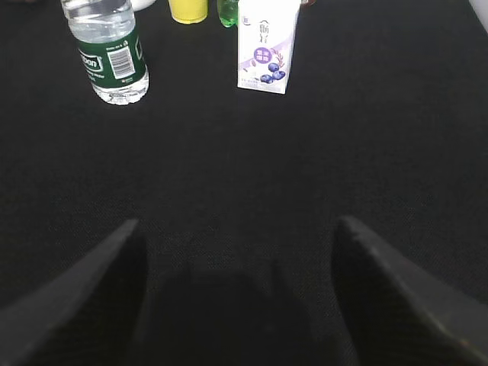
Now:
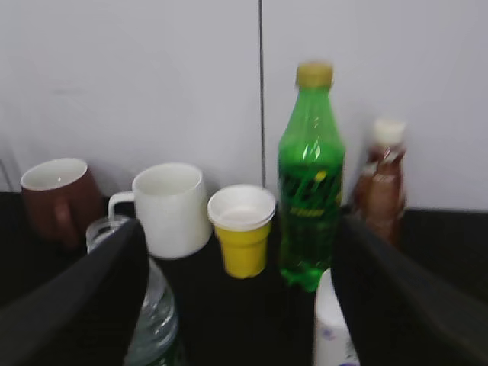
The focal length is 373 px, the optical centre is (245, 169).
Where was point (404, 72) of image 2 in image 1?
out of view
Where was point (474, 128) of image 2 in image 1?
out of view
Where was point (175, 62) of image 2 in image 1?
out of view
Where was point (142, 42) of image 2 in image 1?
out of view
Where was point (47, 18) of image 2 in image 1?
out of view
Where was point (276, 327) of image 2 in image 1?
[214, 47]
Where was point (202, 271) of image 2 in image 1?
[154, 19]
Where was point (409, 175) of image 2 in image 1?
out of view
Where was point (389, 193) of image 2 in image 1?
out of view
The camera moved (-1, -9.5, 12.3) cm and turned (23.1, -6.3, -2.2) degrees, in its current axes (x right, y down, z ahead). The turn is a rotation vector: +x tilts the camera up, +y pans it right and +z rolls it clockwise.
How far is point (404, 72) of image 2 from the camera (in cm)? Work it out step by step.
Same point in image 1: out of view, so can't triangulate
Depth ≈ 45.1 cm
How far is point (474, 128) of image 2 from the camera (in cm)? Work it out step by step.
Same point in image 1: out of view, so can't triangulate
Depth ≈ 46.8 cm
